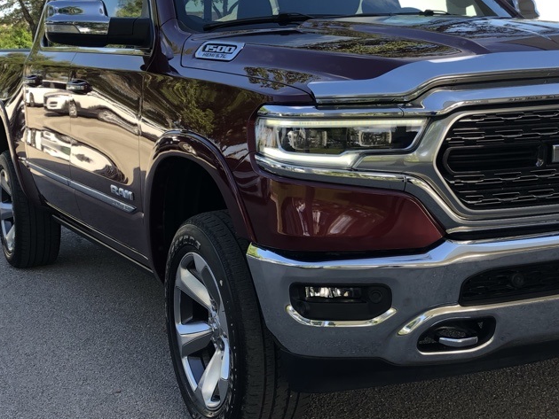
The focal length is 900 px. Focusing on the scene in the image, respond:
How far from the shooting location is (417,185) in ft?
8.93

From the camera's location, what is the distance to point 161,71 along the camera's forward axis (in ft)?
12.6

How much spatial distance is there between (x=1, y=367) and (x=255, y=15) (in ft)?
7.00

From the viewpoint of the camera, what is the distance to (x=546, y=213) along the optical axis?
284 cm

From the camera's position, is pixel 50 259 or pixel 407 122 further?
pixel 50 259

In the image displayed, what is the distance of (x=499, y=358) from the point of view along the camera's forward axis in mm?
2890

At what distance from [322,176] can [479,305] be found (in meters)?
0.63

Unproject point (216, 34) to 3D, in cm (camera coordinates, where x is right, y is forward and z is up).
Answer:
(-27, 385, 75)

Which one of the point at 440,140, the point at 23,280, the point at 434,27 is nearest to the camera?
the point at 440,140

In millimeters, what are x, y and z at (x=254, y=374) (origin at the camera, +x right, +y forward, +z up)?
(-85, 3117, -566)

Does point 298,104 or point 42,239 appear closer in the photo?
point 298,104

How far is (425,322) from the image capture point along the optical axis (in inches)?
108

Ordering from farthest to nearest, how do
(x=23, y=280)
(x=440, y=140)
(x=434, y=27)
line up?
1. (x=23, y=280)
2. (x=434, y=27)
3. (x=440, y=140)

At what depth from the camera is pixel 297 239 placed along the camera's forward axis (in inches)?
111

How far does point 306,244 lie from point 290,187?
7.3 inches

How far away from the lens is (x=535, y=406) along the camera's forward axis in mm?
3669

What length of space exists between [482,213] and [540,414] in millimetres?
1226

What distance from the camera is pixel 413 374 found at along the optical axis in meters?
2.91

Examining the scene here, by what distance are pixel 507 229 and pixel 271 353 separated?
0.91 m

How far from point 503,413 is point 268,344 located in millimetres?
1153

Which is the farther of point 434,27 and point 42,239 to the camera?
point 42,239

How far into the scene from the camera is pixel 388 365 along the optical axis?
9.38ft

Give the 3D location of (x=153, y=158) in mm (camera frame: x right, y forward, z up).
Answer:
(-524, 3775, 215)
